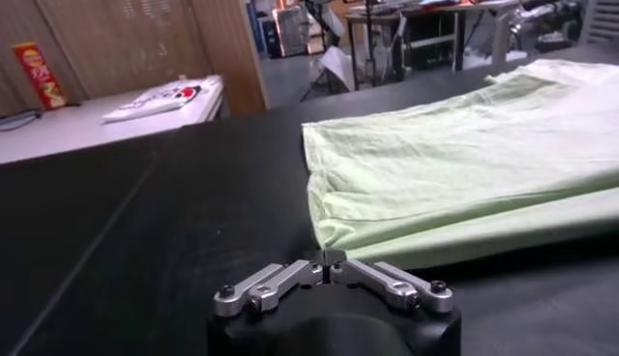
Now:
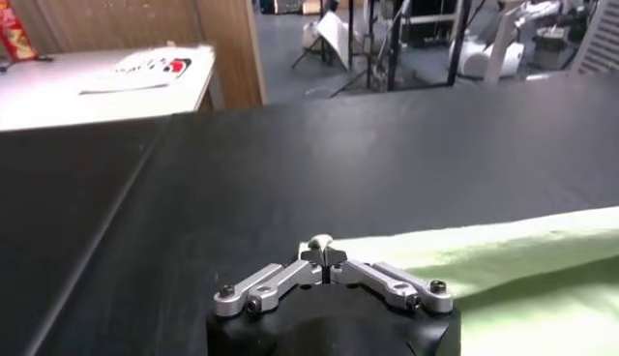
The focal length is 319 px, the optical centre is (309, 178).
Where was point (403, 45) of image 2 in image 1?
[407, 69]
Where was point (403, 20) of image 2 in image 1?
[404, 46]
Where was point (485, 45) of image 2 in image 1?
[485, 56]
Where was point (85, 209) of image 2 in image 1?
[103, 201]
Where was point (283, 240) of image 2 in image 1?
[283, 202]
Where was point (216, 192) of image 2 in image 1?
[221, 176]
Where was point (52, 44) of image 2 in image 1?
[80, 95]
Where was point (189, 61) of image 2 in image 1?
[198, 88]
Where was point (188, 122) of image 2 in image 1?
[196, 130]
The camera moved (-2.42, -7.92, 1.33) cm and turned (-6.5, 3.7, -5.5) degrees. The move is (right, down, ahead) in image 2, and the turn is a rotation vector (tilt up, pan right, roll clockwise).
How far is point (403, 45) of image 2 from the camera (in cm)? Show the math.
Match in image 1: (407, 69)
Lens distortion: small
Without the rotation = (407, 69) rotated by (6.5, -3.7, 5.5) degrees = (401, 39)
Parallax in y = 39 − 45 = -6 px, too small to triangulate
Depth by eye ≈ 364.0 cm
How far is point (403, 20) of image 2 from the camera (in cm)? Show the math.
Match in image 1: (404, 46)
Lens distortion: small
Without the rotation = (404, 46) rotated by (6.5, -3.7, 5.5) degrees = (401, 14)
Parallax in y = 14 − 20 = -6 px, too small to triangulate
Depth by eye ≈ 365.0 cm
